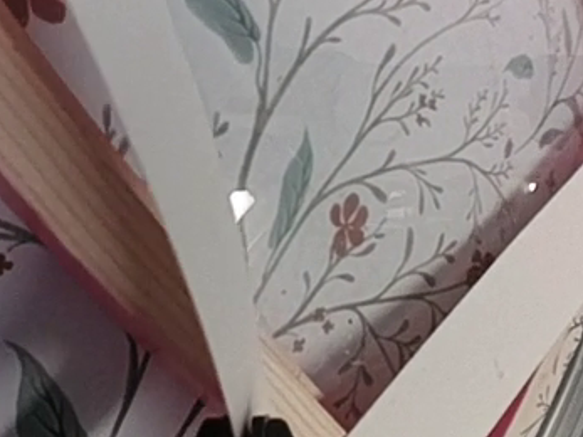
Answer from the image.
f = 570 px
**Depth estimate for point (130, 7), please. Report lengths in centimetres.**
10cm.

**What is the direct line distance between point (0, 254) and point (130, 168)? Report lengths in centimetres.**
3cm.

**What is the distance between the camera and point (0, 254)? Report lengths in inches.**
4in.

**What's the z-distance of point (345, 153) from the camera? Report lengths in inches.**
6in.

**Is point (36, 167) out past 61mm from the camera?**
Yes.

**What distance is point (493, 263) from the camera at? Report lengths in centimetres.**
20cm.

